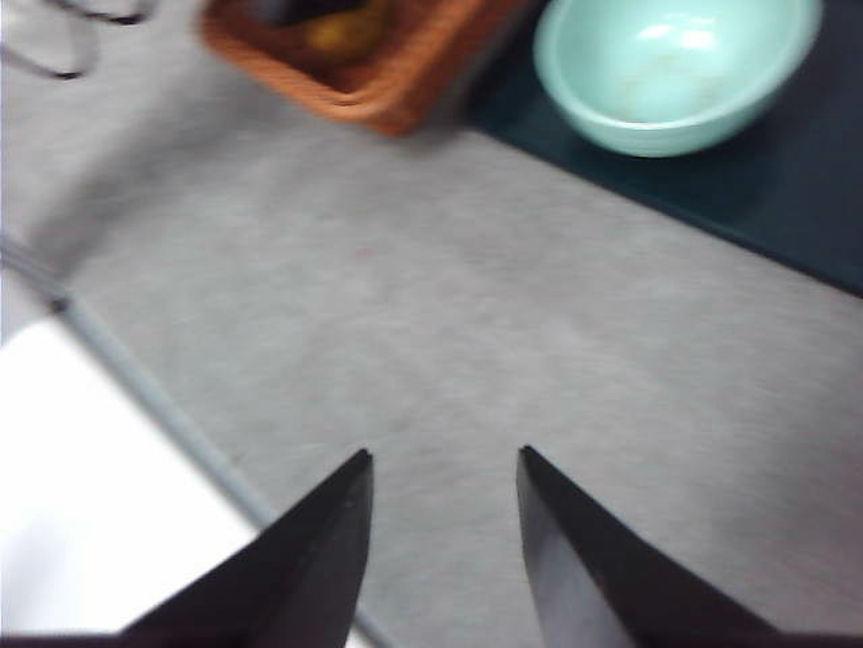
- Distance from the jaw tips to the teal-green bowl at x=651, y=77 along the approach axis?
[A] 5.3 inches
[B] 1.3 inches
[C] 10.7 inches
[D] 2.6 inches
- [C] 10.7 inches
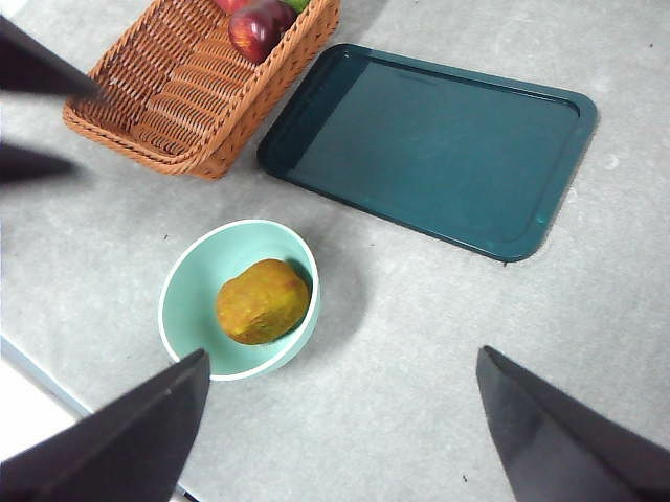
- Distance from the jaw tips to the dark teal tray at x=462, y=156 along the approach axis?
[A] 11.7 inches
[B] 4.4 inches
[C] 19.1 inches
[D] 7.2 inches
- [A] 11.7 inches
